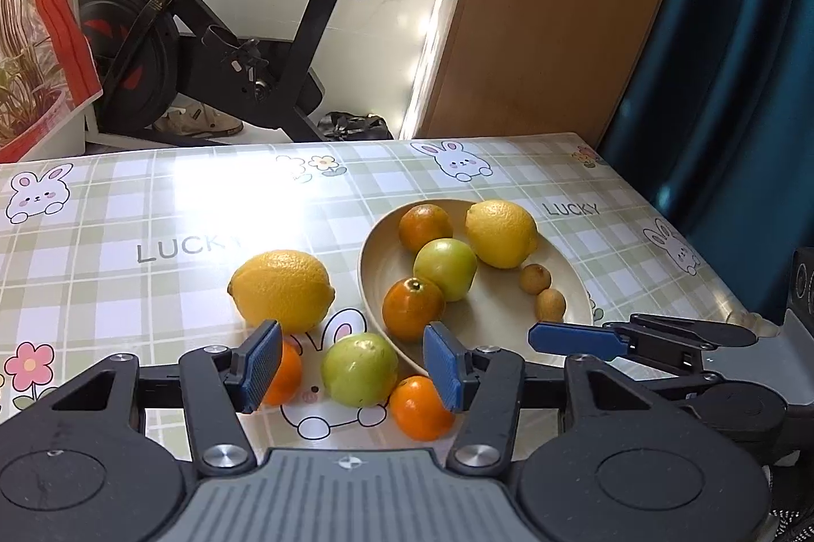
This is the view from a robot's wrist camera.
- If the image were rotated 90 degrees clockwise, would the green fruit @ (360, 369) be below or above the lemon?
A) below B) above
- B
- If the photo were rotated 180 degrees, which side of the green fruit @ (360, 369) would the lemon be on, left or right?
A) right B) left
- B
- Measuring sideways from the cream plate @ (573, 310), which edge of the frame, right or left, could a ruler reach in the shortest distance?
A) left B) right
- B
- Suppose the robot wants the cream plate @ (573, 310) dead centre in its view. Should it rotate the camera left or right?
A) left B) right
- B
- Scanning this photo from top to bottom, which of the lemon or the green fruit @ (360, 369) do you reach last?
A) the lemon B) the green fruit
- B
